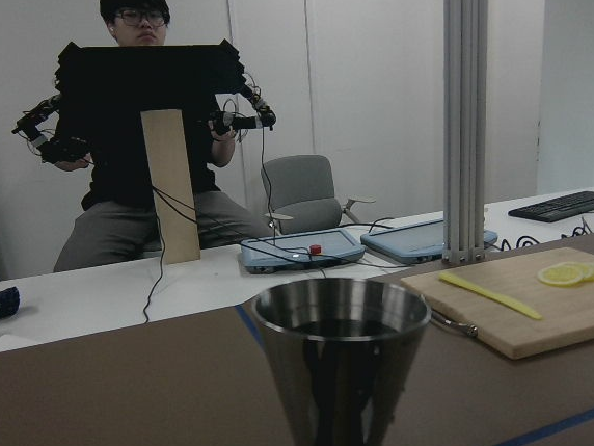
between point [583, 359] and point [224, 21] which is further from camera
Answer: point [224, 21]
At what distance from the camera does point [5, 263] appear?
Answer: 7.5 ft
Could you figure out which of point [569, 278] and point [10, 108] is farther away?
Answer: point [10, 108]
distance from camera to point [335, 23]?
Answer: 8.8 ft
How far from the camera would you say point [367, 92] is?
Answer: 9.3 ft
